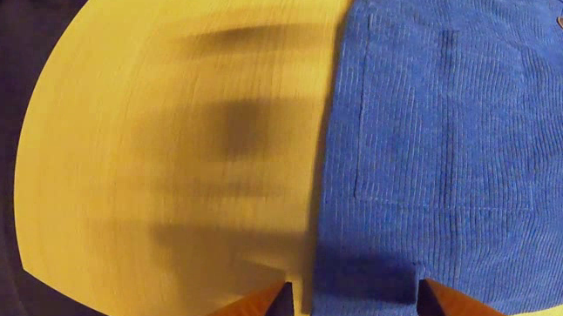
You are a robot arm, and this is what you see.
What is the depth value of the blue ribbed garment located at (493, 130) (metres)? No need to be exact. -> around 0.14 metres
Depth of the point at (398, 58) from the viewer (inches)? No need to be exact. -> around 6 inches
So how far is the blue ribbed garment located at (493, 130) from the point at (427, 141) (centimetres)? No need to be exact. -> around 5 centimetres
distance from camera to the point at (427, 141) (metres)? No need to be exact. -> around 0.14 metres
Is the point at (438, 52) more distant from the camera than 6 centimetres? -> yes
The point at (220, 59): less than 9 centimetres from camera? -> no
